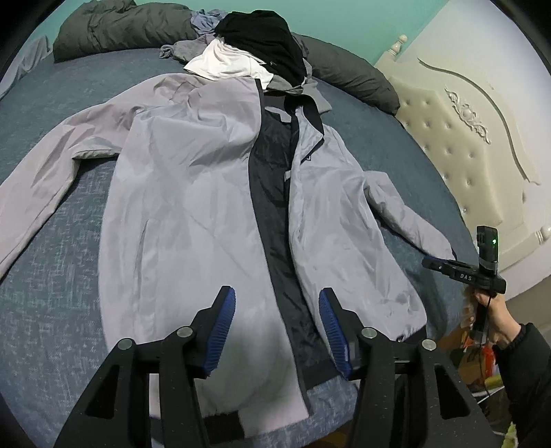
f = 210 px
From the surface at <134, 323> to the surface at <413, 154> it is 1126 mm.
Measured point to point, the surface at <211, 406> and the surface at <127, 103> are 436 mm apart.
The surface at <194, 176> and the surface at <118, 136> sit about 154 mm from each other.
Comparing the surface at <211, 406> and the surface at <118, 136>, the smaller distance from the camera belongs to the surface at <211, 406>.
The surface at <413, 154> lies at roughly 807 mm from the camera.
